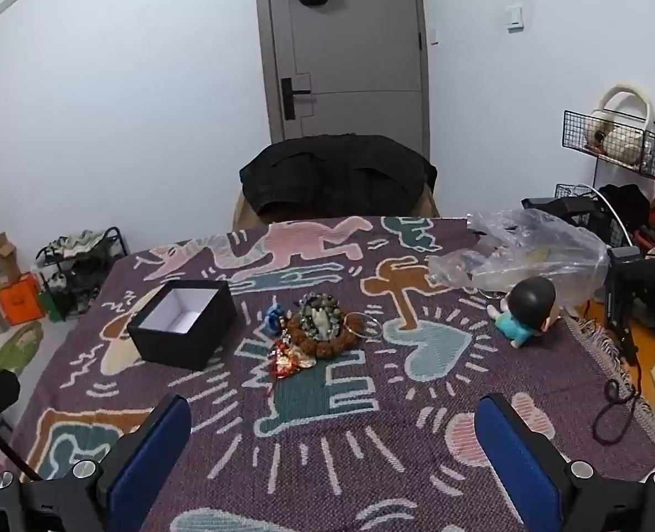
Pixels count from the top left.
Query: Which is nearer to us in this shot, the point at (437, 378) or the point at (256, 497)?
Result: point at (256, 497)
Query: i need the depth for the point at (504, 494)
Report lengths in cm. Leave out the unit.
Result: 21.0
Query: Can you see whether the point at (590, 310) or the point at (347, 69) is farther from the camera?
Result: point at (347, 69)
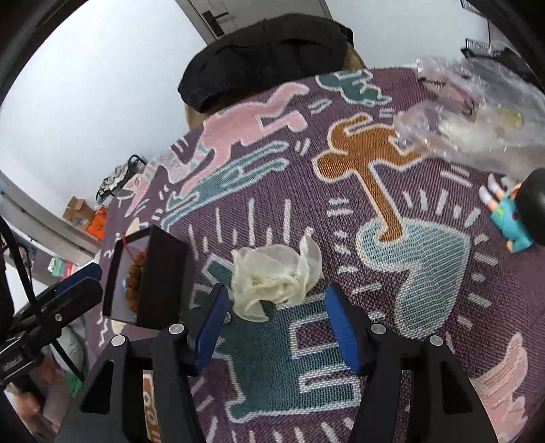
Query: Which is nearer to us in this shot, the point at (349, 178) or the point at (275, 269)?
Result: point at (275, 269)
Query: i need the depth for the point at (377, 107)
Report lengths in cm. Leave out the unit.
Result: 24.6
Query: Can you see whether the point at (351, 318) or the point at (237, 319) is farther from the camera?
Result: point at (237, 319)
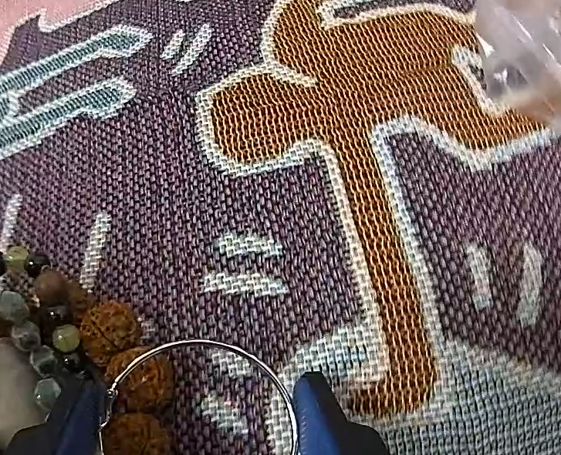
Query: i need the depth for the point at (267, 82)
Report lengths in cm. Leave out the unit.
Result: 17.9
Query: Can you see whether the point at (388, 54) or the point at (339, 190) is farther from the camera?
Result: point at (388, 54)
